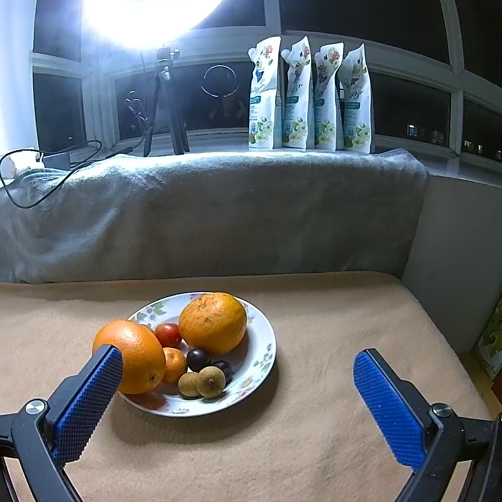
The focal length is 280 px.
Question: The gripper's maximum opening is 3 centimetres. Is the rougher mandarin-like orange at (x=214, y=321) narrow enough to go between the fingers? Yes or no?
Answer: no

Question: Reply with right or left: which side of the small black tripod at (x=177, y=114) is the round white floral-rimmed plate at (x=261, y=346) on in the image?
Answer: right

Question: Which way, right or left, should the large smooth orange at (x=132, y=354) be shifted to be centred horizontally in the image?
Answer: right

Question: Relative to the large smooth orange at (x=132, y=354), which way is the rougher mandarin-like orange at (x=214, y=321) in the photo: right or left?
Answer: right

Question: Across the image, toward the small kumquat-like orange fruit at (x=174, y=363), which way does the round white floral-rimmed plate at (x=261, y=346) need to go? Left or right?
Answer: left

